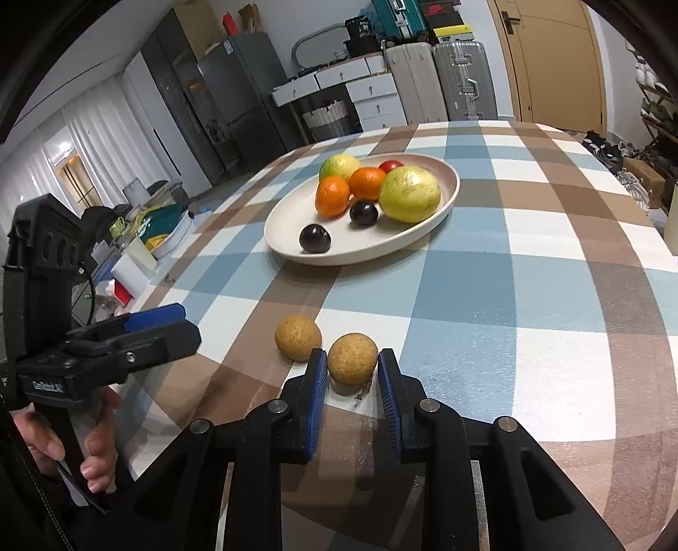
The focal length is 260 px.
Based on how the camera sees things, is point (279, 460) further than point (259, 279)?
No

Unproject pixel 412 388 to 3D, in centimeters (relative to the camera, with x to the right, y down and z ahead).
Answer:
(2.2, 3.5, 9.0)

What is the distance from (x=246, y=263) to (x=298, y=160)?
365 mm

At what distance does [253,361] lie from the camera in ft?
0.565

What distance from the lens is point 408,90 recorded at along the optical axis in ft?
4.328

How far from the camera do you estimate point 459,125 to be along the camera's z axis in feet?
1.330

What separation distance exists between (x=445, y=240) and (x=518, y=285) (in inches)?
2.75

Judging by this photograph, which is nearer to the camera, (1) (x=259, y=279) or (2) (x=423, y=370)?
(2) (x=423, y=370)

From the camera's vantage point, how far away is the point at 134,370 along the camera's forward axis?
0.086 metres

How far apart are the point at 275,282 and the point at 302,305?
48 mm

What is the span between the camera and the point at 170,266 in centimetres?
36.2

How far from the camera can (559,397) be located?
93 mm

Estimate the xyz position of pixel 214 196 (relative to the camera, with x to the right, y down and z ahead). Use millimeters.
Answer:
(-1588, -1125, 2569)

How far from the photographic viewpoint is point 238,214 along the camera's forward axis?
15.51 inches

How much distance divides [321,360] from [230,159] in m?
3.073

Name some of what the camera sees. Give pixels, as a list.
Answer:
- cream plate (293, 250)

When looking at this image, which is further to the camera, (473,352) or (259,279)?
(259,279)

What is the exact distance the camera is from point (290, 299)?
0.667ft
